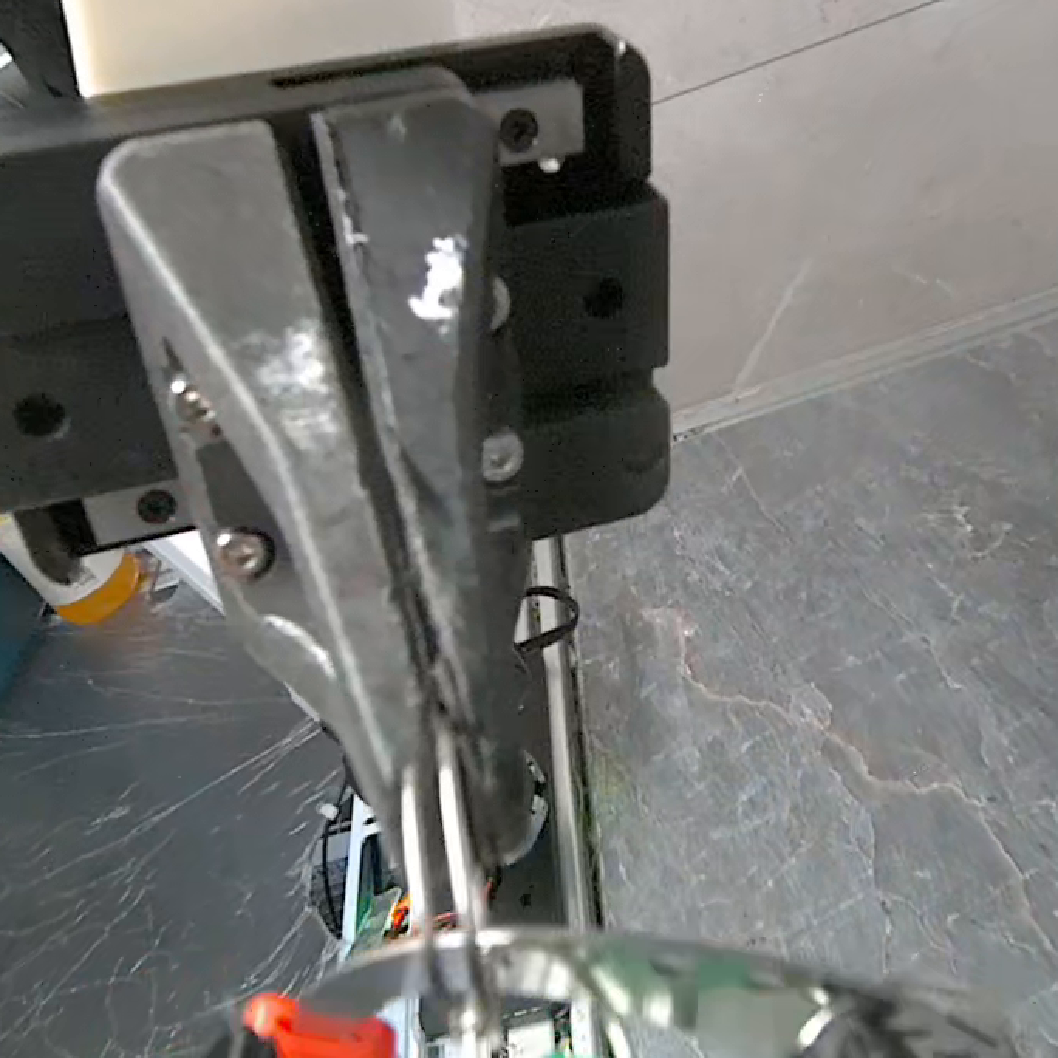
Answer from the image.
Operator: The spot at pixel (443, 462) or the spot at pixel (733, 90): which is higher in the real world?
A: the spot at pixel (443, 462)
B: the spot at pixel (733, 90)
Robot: A
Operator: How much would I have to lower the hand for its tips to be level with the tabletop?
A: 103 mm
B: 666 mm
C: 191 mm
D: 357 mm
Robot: D
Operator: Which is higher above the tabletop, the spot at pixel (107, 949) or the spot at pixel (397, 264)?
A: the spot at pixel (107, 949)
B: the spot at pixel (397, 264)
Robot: B
